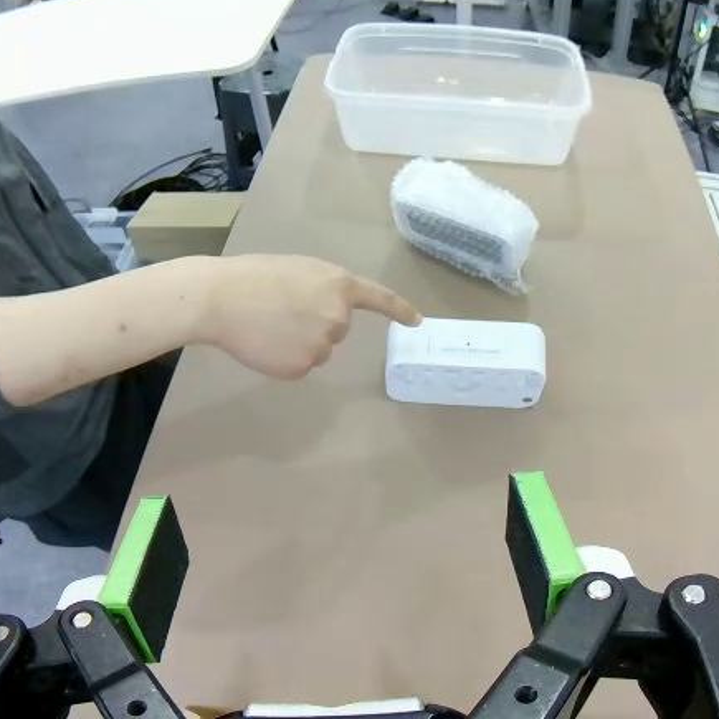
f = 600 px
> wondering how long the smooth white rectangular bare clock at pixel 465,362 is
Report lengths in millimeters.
131 millimeters.
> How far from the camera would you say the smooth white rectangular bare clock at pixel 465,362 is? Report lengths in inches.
18.9 inches.
